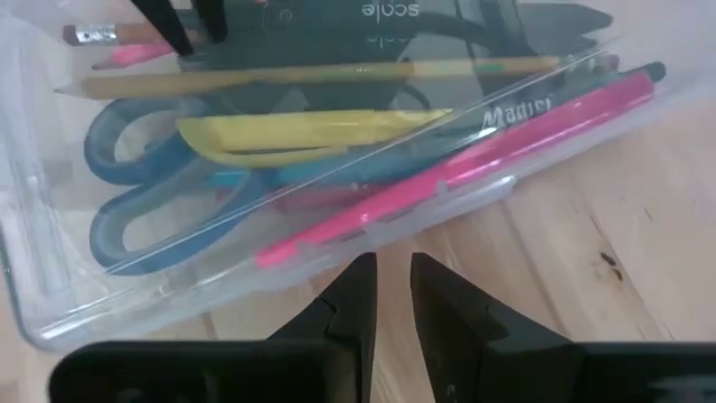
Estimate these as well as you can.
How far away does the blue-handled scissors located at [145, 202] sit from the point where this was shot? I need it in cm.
The camera is 14.6 cm from the blue-handled scissors located at [145, 202].

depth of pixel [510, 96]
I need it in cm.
Looks like 12.8 cm.

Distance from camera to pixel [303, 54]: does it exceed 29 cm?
Nope.

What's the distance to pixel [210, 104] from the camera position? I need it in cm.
The camera is 13.9 cm from pixel [210, 104].

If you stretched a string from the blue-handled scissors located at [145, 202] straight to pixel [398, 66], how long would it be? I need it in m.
Looks like 0.113 m.

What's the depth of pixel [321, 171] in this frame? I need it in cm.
About 13.1 cm from the camera.

